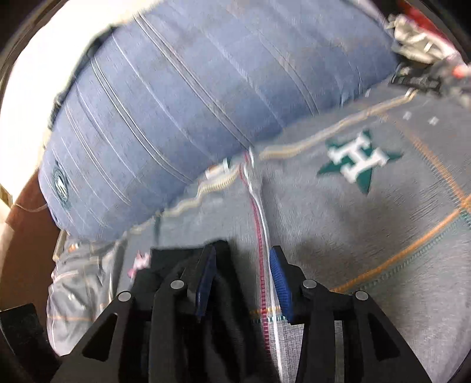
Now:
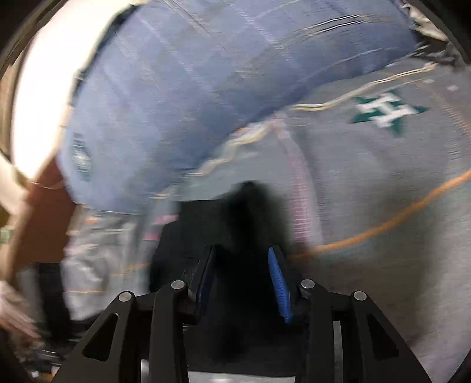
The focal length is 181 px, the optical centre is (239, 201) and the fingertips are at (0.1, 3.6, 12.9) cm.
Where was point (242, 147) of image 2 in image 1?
[210, 193]
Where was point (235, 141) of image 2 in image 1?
[203, 185]
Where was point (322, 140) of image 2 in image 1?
[286, 196]
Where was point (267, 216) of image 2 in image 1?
[237, 270]
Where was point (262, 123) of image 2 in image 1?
[231, 166]
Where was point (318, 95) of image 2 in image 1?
[288, 137]
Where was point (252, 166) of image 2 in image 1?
[219, 216]
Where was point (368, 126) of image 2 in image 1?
[335, 180]
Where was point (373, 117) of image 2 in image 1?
[342, 168]
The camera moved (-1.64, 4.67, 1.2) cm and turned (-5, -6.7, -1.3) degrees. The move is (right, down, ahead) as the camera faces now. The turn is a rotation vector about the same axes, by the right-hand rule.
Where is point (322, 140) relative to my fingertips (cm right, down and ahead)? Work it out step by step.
In image 1: (286, 196)
Lens distortion: too large to triangulate
Estimated depth ≈ 18.3 cm
Right of the camera ≈ 9.5 cm
Down from the camera ≈ -7.0 cm
From the fingertips = (right, down, depth) − fingertips = (9.5, -7.0, 18.3) − (0.1, 3.6, 12.9) = (9.4, -10.6, 5.4) cm
If I closed now, would that point be between the fingertips? no
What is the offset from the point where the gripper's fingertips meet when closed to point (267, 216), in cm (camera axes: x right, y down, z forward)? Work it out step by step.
In image 1: (237, 270)
Lens distortion: too large to triangulate
Estimated depth ≈ 17.0 cm
Right of the camera = (x − centre x) × depth ÷ focal length = (267 − 239) × 17.0 ÷ 181 = 2.6 cm
Down from the camera = (y − centre y) × depth ÷ focal length = (216 − 201) × 17.0 ÷ 181 = 1.4 cm
From the fingertips = (right, down, depth) − fingertips = (2.6, 1.4, 17.0) − (0.1, 3.6, 12.9) = (2.5, -2.2, 4.1) cm
If I closed now, would that point be between the fingertips? no
